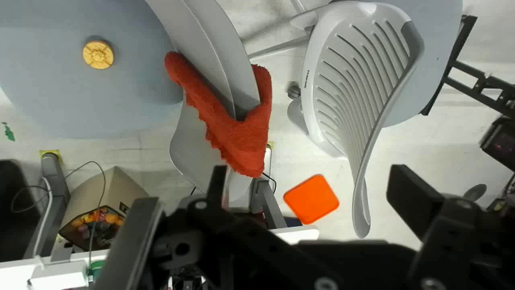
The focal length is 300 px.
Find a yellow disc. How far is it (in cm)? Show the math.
Location: (97, 52)
Endpoints: (98, 40), (98, 69)
Span in pixels = 69 - 40 = 29 px
Physical span ≈ 7.1 cm
Distance from the camera = focal length * physical span / span in pixels = 300 * 7.1 / 29 = 73.4 cm
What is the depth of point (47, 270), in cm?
90.8
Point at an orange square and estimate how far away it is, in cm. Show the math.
Location: (310, 198)
Endpoints: (293, 211), (330, 188)
Span in pixels = sqrt((330 - 293)^2 + (211 - 188)^2) = 44 px
Physical span ≈ 29.5 cm
Distance from the camera = focal length * physical span / span in pixels = 300 * 29.5 / 44 = 201.1 cm
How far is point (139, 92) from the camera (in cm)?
86.0
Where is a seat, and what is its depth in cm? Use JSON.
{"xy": [365, 44], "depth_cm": 66.2}
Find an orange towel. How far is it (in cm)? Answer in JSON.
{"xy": [238, 137], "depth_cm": 50.4}
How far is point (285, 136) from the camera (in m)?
1.670
